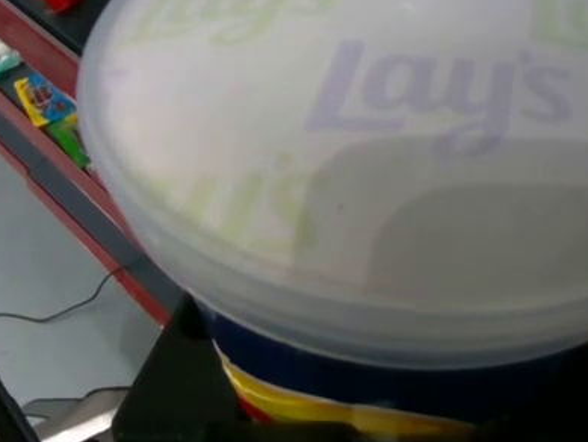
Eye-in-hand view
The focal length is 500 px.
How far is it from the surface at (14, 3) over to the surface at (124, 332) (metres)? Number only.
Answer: 0.94
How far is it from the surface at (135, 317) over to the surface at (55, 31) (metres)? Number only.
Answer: 0.94
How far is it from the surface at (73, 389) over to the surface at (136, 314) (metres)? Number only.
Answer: 0.22
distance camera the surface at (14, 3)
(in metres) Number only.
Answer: 0.46
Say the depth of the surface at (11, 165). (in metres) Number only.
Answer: 1.51
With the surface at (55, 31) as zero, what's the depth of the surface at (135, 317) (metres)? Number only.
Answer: 0.83
